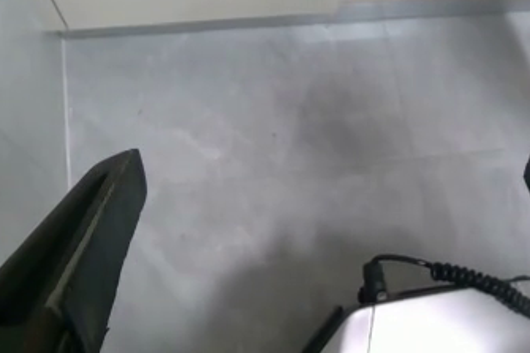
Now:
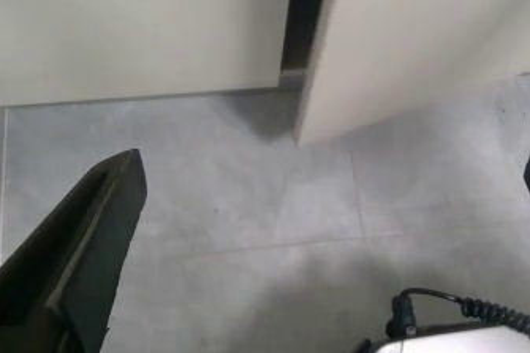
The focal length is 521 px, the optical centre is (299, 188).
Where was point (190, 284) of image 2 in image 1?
[256, 204]
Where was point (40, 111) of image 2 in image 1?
[95, 42]
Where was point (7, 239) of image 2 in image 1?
[74, 163]
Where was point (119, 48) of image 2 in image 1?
out of view
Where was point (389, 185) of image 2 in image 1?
[434, 112]
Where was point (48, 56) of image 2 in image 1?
out of view
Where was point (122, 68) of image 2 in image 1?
out of view
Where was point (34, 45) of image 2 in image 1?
out of view
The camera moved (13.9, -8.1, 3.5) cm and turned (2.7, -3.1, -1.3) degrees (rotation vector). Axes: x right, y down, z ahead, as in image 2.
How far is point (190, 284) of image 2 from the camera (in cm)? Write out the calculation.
Match in image 1: (256, 204)
Lens distortion: small
Without the rotation = (256, 204) rotated by (-2.7, 3.1, 1.3) degrees = (284, 228)
Shift in x = 284 - 190 = 94 px
Pixels from centre = 284 - 299 = -15 px
Depth = (focal length * move right - pixels from centre * move ahead) / shift = (521 * 13.9 - (-15) * 3.5) / 94 = (7241.9 - (-52.5)) / 94 = 7294.4 / 94 = 77.6 cm
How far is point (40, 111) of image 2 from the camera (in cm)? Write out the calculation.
Match in image 1: (95, 42)
Lens distortion: small
Without the rotation = (95, 42) rotated by (-2.7, 3.1, 1.3) degrees = (132, 67)
Shift in x = 132 - 40 = 92 px
Pixels from centre = 132 - 299 = -167 px
Depth = (focal length * move right - pixels from centre * move ahead) / shift = (521 * 13.9 - (-167) * 3.5) / 92 = (7241.9 - (-584.5)) / 92 = 7826.4 / 92 = 85.1 cm
